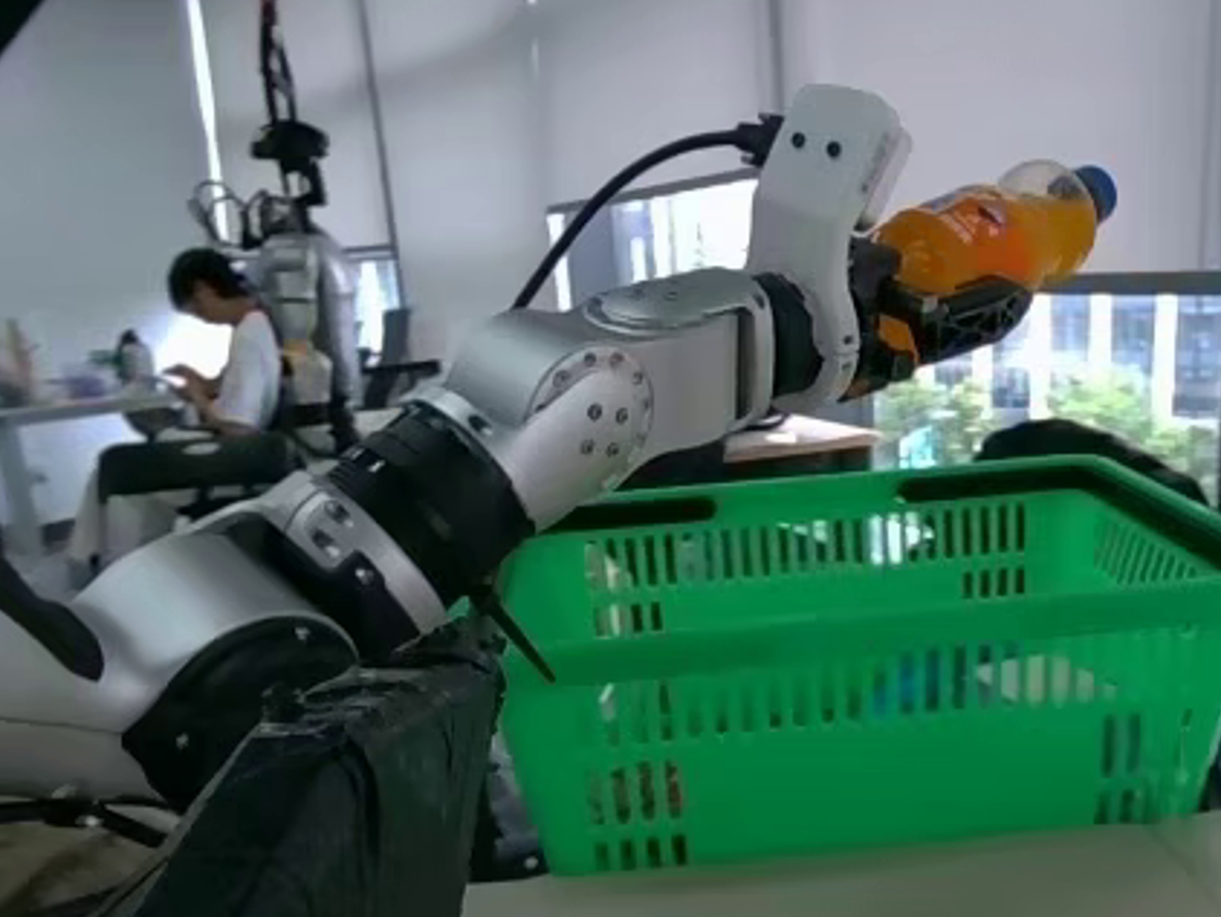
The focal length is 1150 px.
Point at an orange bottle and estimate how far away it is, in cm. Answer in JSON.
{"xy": [1022, 229], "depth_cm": 45.9}
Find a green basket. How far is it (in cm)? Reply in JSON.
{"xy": [773, 721], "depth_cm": 52.4}
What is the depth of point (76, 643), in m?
0.289
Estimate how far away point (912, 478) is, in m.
0.755
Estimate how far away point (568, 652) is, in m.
0.483
